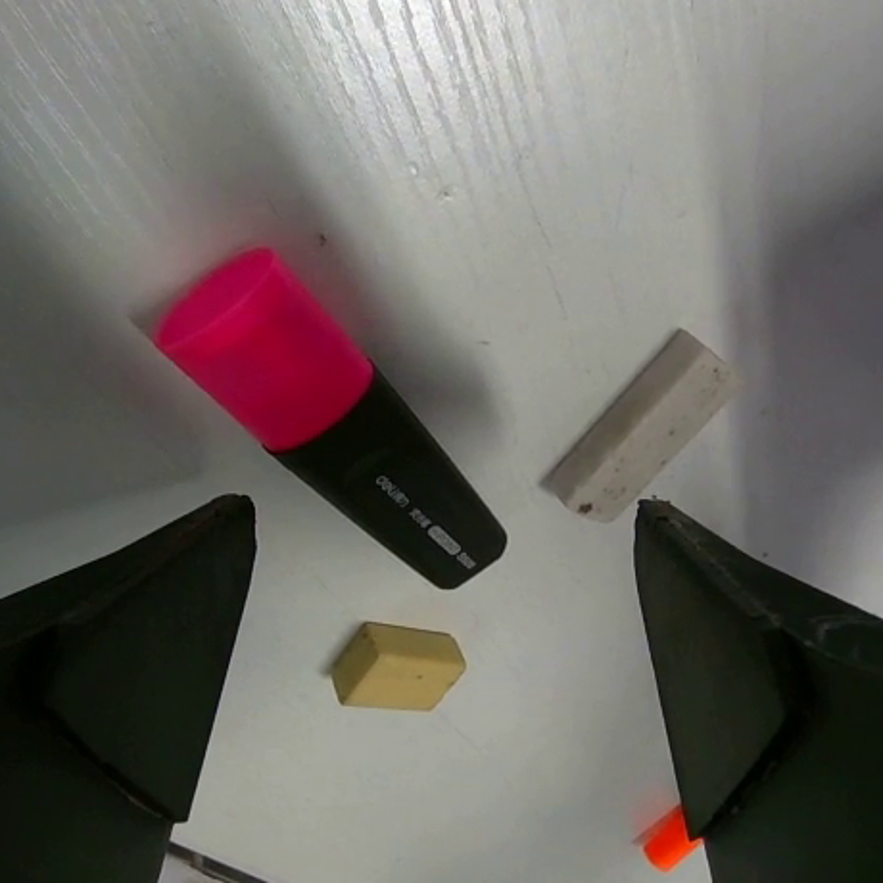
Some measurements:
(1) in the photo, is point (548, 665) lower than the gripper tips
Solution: Yes.
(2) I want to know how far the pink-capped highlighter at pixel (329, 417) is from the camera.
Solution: 14.5 cm.
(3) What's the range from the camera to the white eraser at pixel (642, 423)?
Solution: 19.0 cm.
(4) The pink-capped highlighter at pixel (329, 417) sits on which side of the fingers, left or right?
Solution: Left.
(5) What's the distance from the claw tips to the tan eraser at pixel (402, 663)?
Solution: 7.9 cm.
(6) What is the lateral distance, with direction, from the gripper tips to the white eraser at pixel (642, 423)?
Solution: Right by 4.9 cm.
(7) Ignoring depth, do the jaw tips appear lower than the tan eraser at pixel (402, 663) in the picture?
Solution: No.
